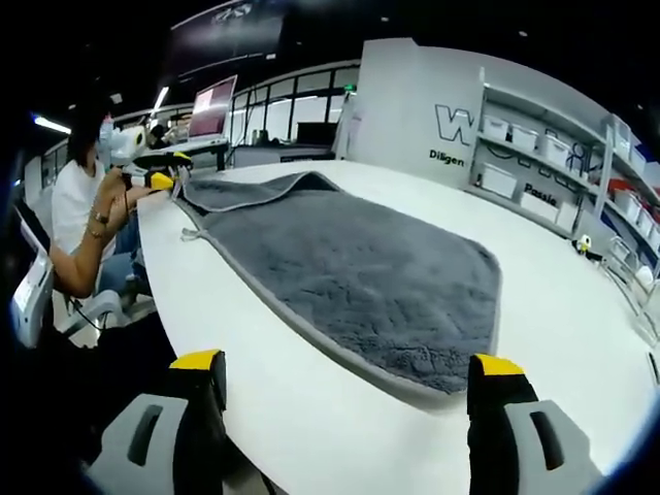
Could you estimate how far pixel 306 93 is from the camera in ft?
11.522

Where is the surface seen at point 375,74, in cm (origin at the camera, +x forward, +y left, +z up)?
(218.2, -48.9, 249.0)

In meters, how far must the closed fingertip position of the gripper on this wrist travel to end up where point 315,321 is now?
0.050

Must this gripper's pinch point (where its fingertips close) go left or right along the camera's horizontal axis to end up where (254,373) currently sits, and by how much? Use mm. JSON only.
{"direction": "left", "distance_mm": 68}

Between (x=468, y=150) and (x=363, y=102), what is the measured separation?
1.531 m

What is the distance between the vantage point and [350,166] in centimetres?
104.5

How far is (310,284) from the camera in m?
0.204

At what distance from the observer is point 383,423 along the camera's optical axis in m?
0.099

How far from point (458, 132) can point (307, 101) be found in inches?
120.84

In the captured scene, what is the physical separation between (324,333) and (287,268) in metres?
0.090

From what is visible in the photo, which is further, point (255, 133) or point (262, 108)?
point (262, 108)

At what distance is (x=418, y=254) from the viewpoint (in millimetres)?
277

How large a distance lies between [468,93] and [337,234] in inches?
115.96

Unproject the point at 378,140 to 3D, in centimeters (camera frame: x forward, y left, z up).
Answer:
(260.1, -52.1, 155.3)

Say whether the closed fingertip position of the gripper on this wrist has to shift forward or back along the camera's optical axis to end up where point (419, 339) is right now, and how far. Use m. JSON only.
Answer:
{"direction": "forward", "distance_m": 0.025}

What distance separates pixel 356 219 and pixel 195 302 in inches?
10.73

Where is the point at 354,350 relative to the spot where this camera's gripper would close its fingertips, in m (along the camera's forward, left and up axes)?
(0.018, 0.001, -0.012)

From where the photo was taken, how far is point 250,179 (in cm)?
59.6

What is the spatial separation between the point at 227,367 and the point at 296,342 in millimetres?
54

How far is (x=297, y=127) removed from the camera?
3701 mm

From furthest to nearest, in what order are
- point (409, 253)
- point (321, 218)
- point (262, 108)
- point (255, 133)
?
point (262, 108)
point (255, 133)
point (321, 218)
point (409, 253)

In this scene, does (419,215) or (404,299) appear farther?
(419,215)

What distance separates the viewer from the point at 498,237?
16.29 inches

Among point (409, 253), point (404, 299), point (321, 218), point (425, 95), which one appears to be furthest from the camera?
point (425, 95)

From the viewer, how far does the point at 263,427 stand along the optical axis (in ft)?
0.292

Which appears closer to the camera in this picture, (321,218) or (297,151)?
(321,218)

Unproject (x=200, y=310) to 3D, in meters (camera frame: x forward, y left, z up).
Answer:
(0.157, 0.121, -0.048)
